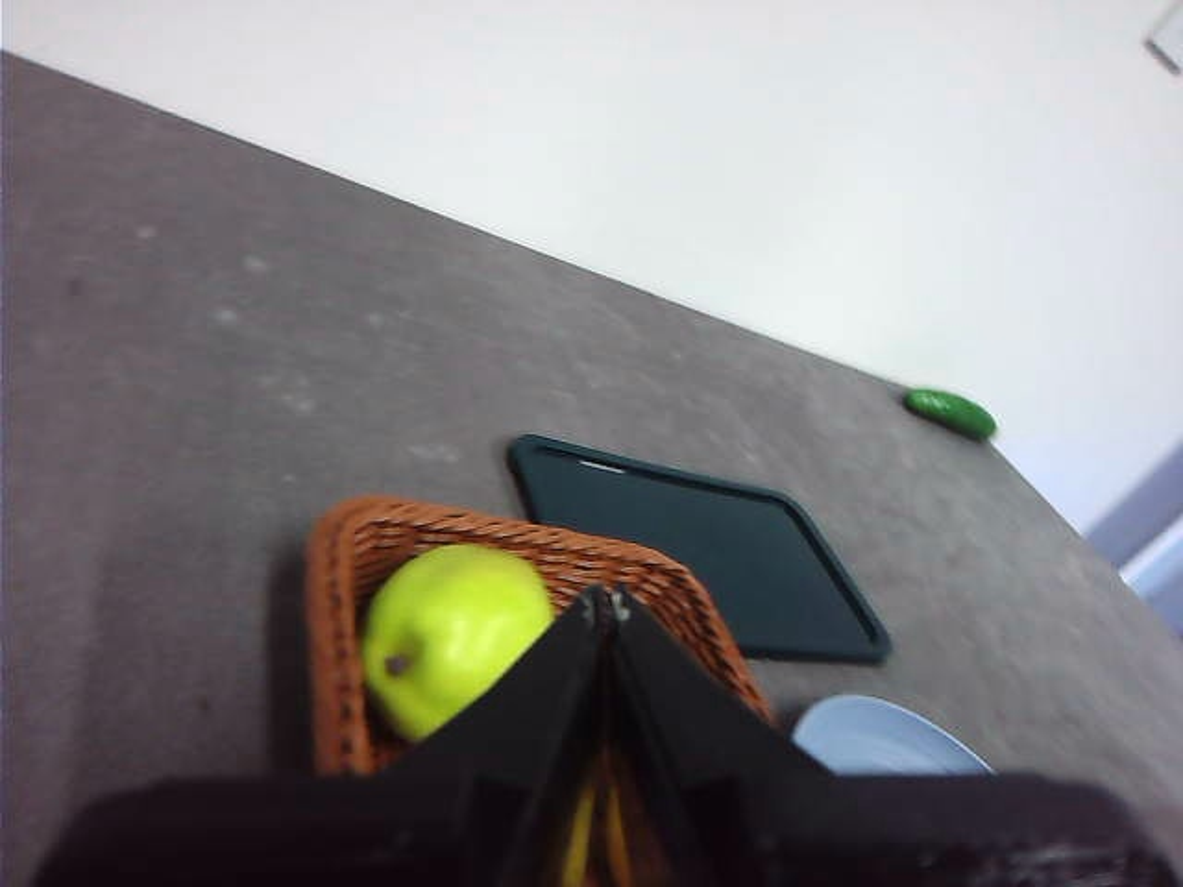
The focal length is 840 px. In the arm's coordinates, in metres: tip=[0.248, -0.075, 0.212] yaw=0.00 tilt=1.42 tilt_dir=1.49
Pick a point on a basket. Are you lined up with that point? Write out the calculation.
Basket: pixel (350, 555)
Going straight down, the gripper lands: below the image
Error right in the image ≈ -0.035 m
Error up in the image ≈ 0.146 m
Image right, in the arm's axes = (cos(yaw), sin(yaw)) = (cos(0.00), sin(0.00)) = (1.000, 0.000)
Image up, in the arm's axes = (-sin(yaw), cos(yaw)) = (0.000, 1.000)
Move = error right × image right + error up × image up = -0.035 × (1.000, 0.000) + 0.146 × (0.000, 1.000) = (-0.035, 0.146) m
Target = tip + move = (0.248, -0.075) + (-0.035, 0.146) = (0.213, 0.071) m
Distance to move = √((-0.035)² + 0.146²) = 0.150 m
Lined up (within 0.02 m)? 0.150 ≥ 0.02, so no
